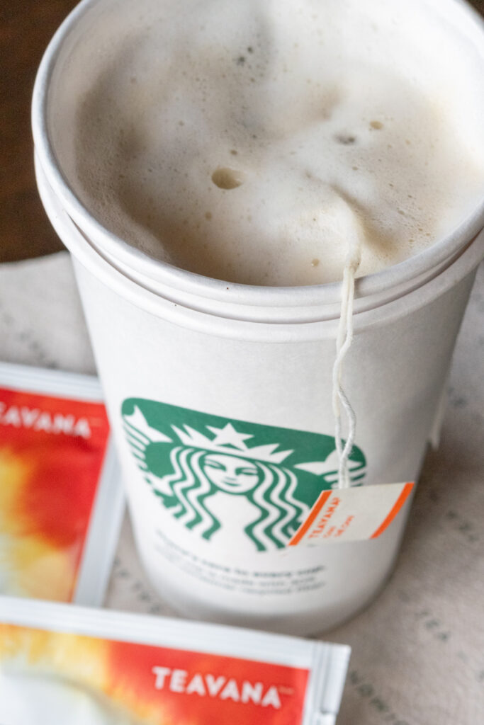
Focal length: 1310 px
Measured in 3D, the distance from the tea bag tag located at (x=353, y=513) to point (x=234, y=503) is 0.031 metres.
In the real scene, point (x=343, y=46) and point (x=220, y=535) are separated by 0.127 metres, point to point.
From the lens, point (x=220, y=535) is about 0.340 metres away.
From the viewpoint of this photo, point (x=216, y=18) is 0.318 metres away.
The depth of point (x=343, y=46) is 0.317 metres.
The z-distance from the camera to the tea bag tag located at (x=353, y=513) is 0.312 metres.
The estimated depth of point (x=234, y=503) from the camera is 0.325 metres.
